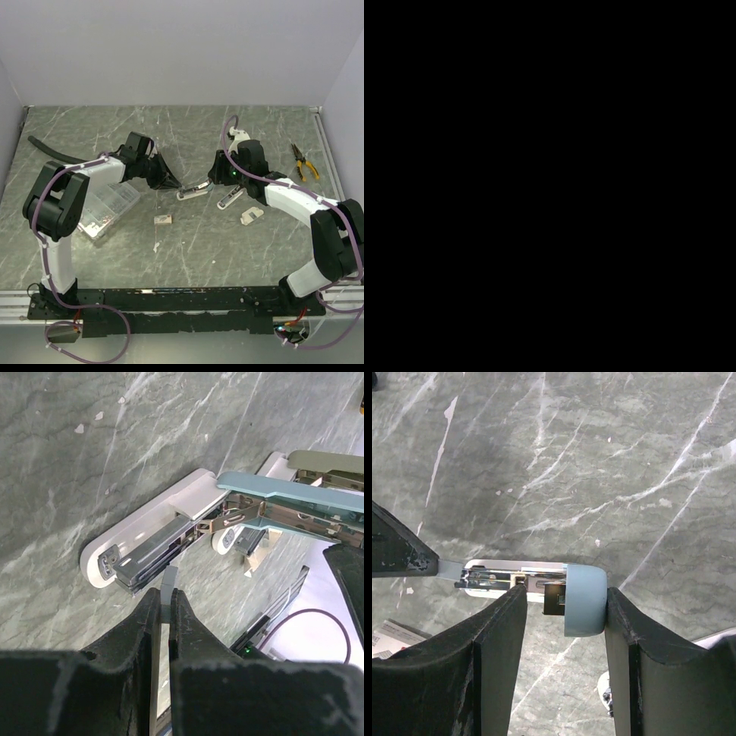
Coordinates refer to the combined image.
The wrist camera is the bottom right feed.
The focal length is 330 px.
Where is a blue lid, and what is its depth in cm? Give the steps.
Position in the image: (585, 599)
Endpoints: (583, 636), (587, 565)
Size in pixels = sqrt((587 - 583)^2 + (636 - 565)^2) = 71 px
True size: about 3.3 cm
Depth = focal length * true size / size in pixels = 330 * 3.3 / 71 = 15.3 cm
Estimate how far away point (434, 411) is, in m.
0.29
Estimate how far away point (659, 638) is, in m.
0.09
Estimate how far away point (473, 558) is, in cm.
27.3
